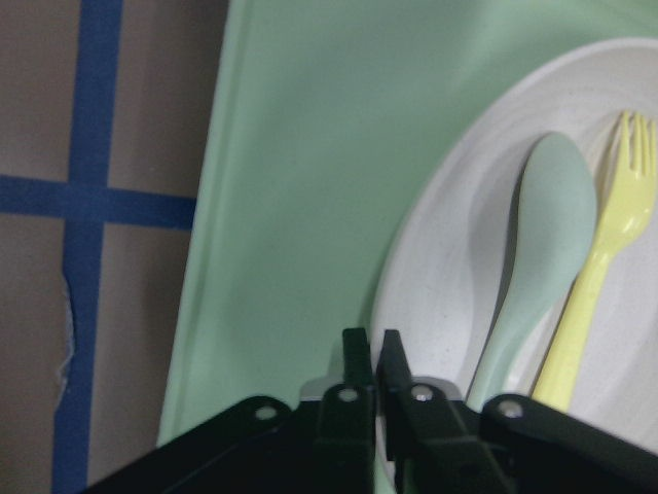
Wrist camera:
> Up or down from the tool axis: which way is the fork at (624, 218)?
Up
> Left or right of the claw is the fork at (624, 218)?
Right
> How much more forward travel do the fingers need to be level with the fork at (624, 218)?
~3.9 cm
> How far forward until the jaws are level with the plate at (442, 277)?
~2.0 cm
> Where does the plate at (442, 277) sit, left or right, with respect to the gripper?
Right
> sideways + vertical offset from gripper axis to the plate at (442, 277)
Right 2.6 cm; up 2.4 cm
